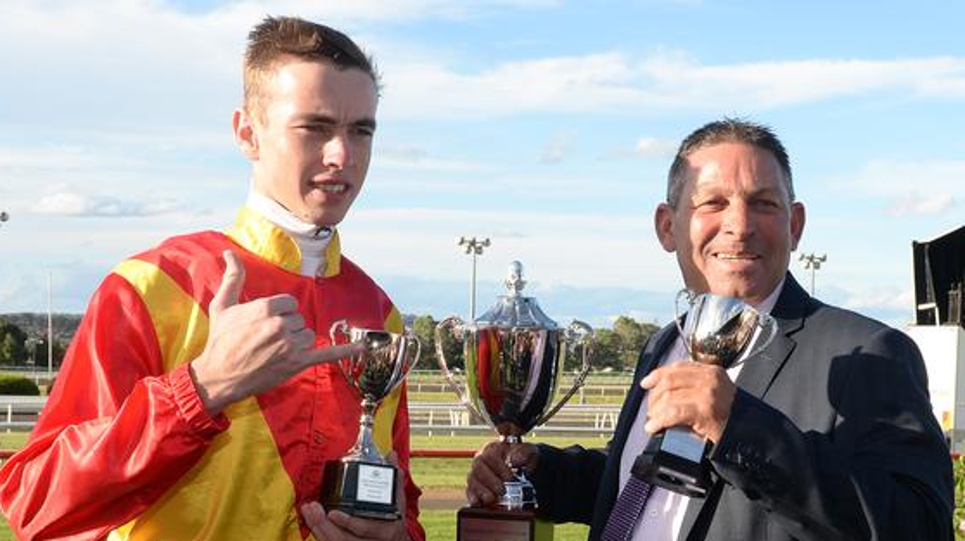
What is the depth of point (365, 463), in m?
2.557
